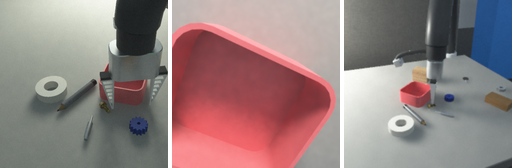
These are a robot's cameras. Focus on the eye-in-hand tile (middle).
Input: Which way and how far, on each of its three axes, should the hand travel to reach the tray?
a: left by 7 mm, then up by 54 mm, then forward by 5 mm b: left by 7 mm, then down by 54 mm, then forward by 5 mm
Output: a
